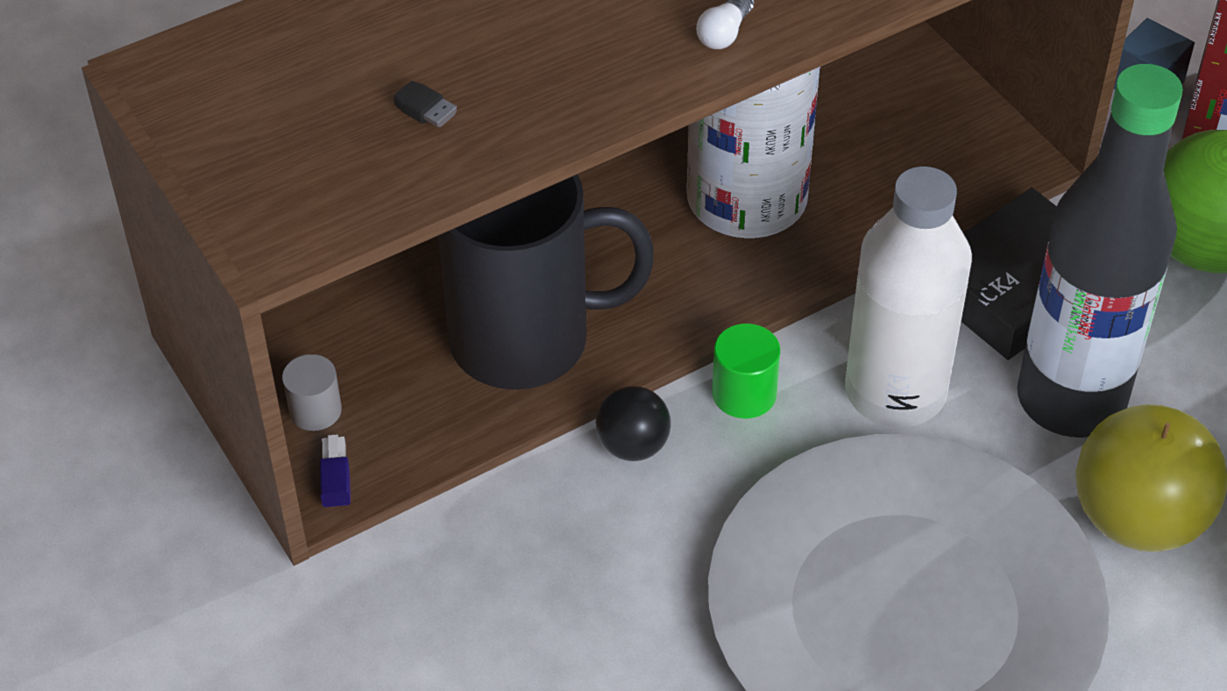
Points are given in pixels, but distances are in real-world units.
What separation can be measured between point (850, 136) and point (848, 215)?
0.210 ft

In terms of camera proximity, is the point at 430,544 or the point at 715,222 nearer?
the point at 430,544

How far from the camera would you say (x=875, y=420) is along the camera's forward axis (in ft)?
3.905

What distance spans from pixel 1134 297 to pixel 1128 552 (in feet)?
0.447

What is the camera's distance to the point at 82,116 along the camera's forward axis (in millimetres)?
1343

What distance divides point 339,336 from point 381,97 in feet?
0.655

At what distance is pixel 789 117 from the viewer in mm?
1189

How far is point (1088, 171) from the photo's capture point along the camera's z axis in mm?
1075

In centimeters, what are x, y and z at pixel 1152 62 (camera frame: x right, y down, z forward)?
(32.2, -16.9, 131.8)

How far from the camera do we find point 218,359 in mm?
1077

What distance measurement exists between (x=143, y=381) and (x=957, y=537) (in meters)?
0.449

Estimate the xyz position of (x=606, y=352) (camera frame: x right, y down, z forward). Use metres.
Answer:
(-0.004, 0.004, 1.212)

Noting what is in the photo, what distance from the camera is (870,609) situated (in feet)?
3.648

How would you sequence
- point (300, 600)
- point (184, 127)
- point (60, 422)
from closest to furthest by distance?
point (184, 127) → point (300, 600) → point (60, 422)

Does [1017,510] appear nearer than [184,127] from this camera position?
No

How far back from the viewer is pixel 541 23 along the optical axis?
1094 mm

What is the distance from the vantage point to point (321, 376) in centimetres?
116.4
